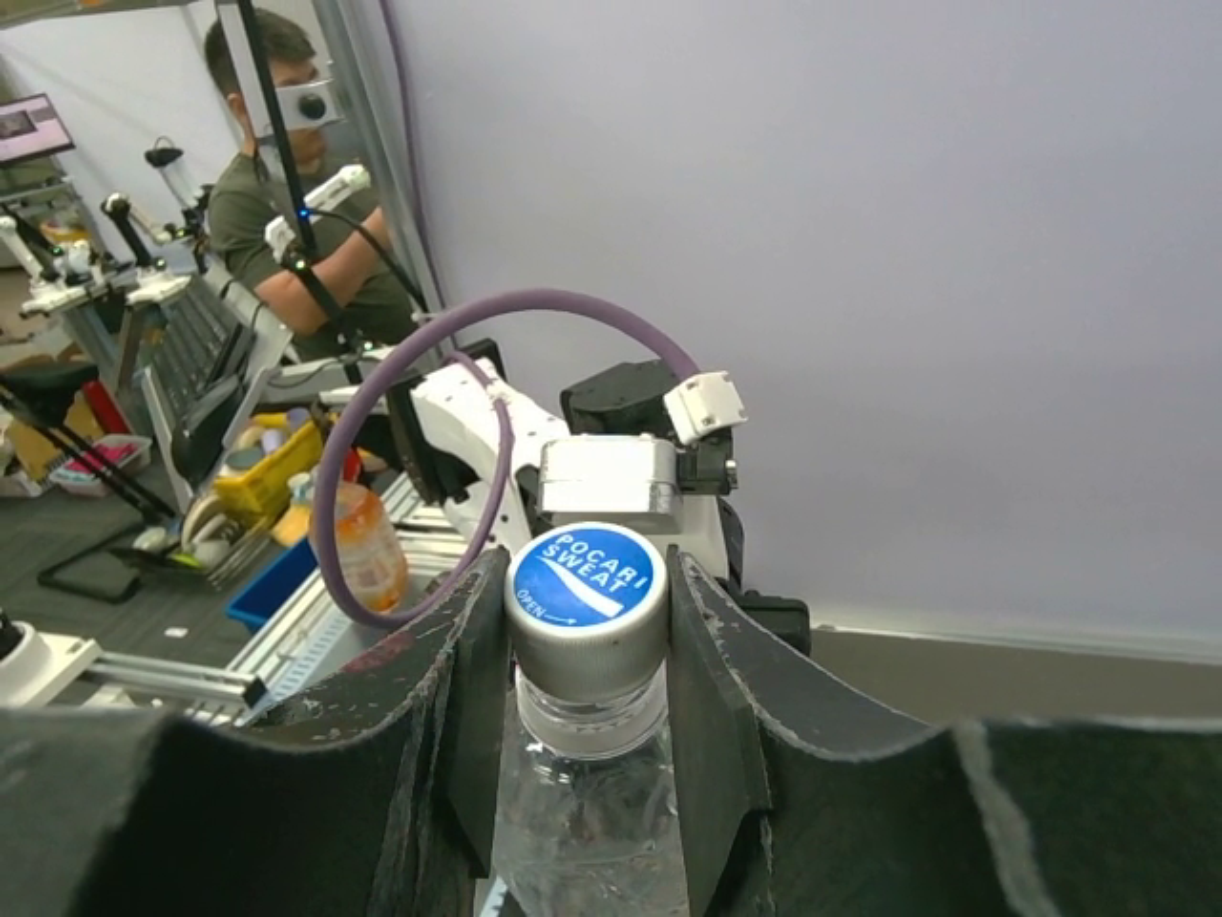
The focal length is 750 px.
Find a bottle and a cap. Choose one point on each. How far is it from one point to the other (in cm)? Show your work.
Bottle: pixel (587, 845), depth ≈ 15.7 cm
Cap: pixel (587, 583), depth ≈ 12.6 cm
Offset across the image ≈ 6.0 cm
Depth offset = 15.7 - 12.6 = 3.1 cm
Straight-line distance = √(offset across the image² + depth offset²) = √(6.0² + 3.1²) = 6.8 cm
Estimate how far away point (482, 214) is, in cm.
75.3
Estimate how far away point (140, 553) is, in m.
2.44
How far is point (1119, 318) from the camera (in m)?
0.61
